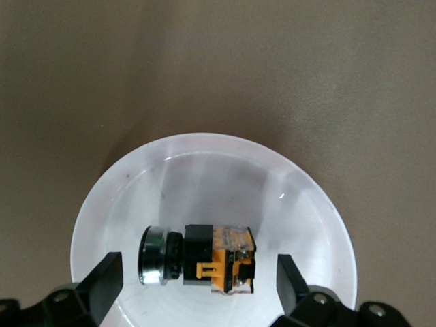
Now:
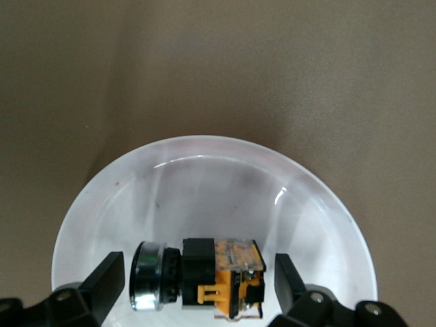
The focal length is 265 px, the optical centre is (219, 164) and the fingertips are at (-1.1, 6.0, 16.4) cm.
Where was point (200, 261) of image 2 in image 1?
[199, 243]
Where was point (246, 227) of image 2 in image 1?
[242, 216]
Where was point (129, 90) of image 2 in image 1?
[141, 91]
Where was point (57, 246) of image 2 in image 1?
[75, 231]
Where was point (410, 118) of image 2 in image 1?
[395, 119]
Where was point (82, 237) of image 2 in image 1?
[96, 223]
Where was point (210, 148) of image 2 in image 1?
[209, 145]
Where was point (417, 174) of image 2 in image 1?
[397, 169]
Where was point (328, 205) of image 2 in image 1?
[316, 198]
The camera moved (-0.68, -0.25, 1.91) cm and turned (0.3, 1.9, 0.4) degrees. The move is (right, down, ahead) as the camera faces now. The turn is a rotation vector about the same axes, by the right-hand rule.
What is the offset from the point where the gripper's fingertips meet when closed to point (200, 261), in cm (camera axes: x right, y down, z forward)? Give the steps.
Same point in image 1: (199, 243)
Lens distortion: small
With the camera's turn undone = (199, 243) rotated by (-0.3, -1.9, -0.4) degrees = (191, 245)
Parallax in y = 245 - 261 = -16 px
Pixels from centre = 245 - 164 = 81 px
Depth = (focal length × move down - pixels from centre × move ahead) / parallax = (265 × (-0.25) - 81 × 1.91) / (-16) = (-66.25 - 154.71) / (-16) = -220.96 / (-16) = 13.8 cm
Right of the camera = (x - centre x) × depth / focal length = (200 - 219) × 13.8 / 265 = -1.0 cm
Down from the camera = (y - centre y) × depth / focal length = (261 - 164) × 13.8 / 265 = 5.1 cm
Offset = (right, down, depth) - fingertips = (-1.0, 5.1, 13.8) - (-1.1, 6.0, 16.4) = (0.1, -0.9, -2.6) cm
Would closing now pinch that exact spot? maybe
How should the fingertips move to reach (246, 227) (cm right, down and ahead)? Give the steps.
Same point in image 1: (242, 216)
Lens distortion: small, but the shift is too small to rely on once the turn is undone
Depth ≈ 15.9 cm
Right of the camera = (x - centre x) × depth / focal length = (246 - 219) × 15.9 / 265 = 1.6 cm
Down from the camera = (y - centre y) × depth / focal length = (227 - 164) × 15.9 / 265 = 3.8 cm
Offset = (right, down, depth) - fingertips = (1.6, 3.8, 15.9) - (-1.1, 6.0, 16.4) = (2.7, -2.2, -0.5) cm
Would closing now pinch that exact spot? no
